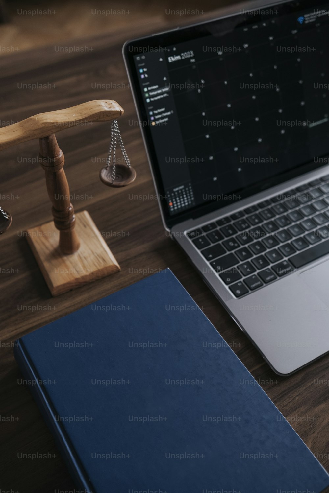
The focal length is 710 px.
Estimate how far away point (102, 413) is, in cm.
69.7
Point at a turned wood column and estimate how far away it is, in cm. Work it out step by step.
Location: (59, 194)
Opposite edges: (47, 136), (71, 253)
Apparent span = √((71 − 47)² + (253 − 136)²) = 119 px
Physical span ≈ 13.0 cm
Depth = focal length × physical span ÷ apparent span = 710 × 13.0 ÷ 119 = 77.6 cm
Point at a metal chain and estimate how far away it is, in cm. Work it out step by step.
Location: (113, 149)
Opposite edges: (114, 180), (116, 119)
Apparent span = √((116 − 114)² + (180 − 119)²) = 61 px
Physical span ≈ 6.8 cm
Depth = focal length × physical span ÷ apparent span = 710 × 6.8 ÷ 61 = 79.1 cm
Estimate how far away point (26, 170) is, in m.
0.972
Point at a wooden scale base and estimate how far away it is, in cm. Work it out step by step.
Location: (75, 263)
Opposite edges: (31, 249), (117, 263)
Apparent span = √((117 − 31)² + (263 − 249)²) = 87 px
Physical span ≈ 10.4 cm
Depth = focal length × physical span ÷ apparent span = 710 × 10.4 ÷ 87 = 84.9 cm
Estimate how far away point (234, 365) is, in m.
0.734
